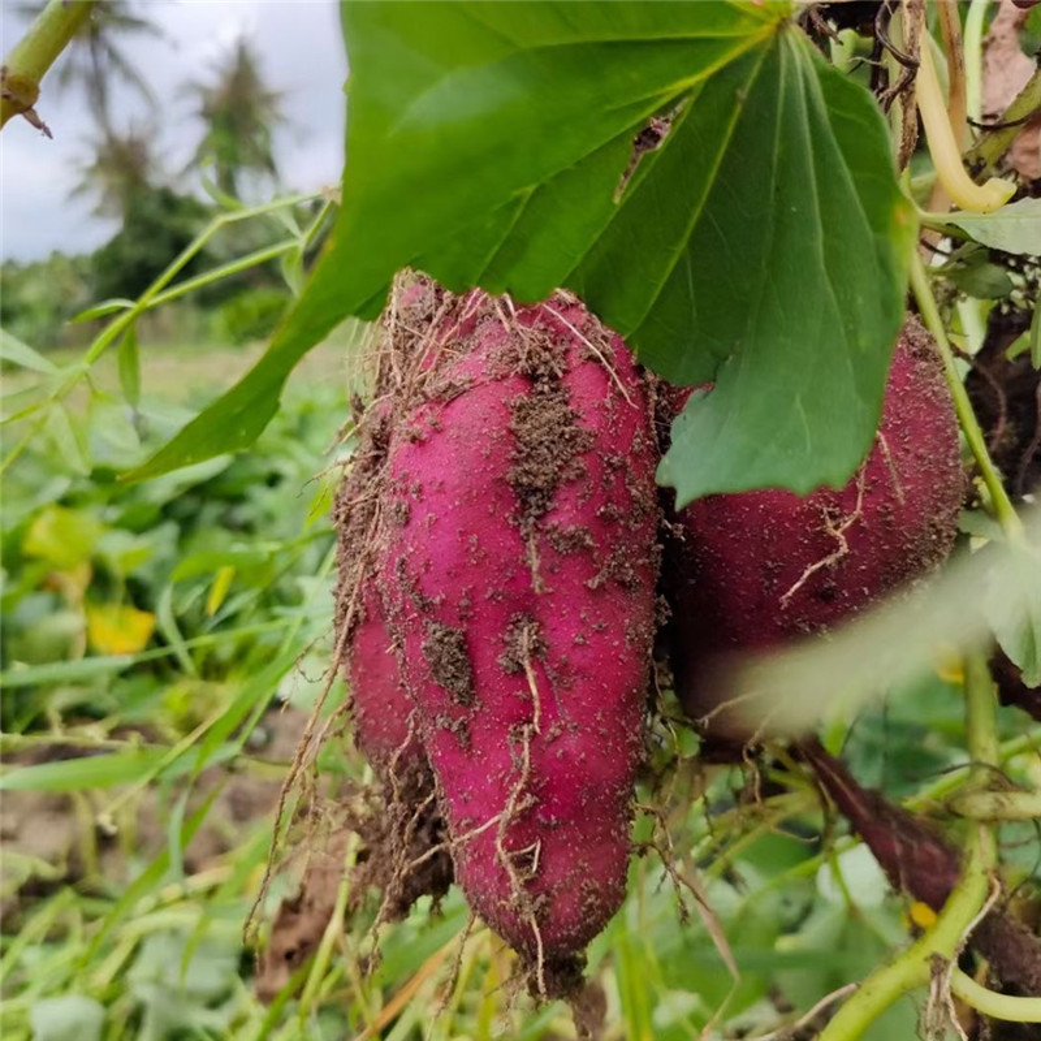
Input: For a two-finger grasp, how wide is the purple sweet potato @ [527, 612] in cm? No need to be exact.
Output: I'd say 6cm.
Input: Before I go further, how long is the purple sweet potato @ [527, 612] in cm? No need to be exact.
Output: Looks like 15cm.
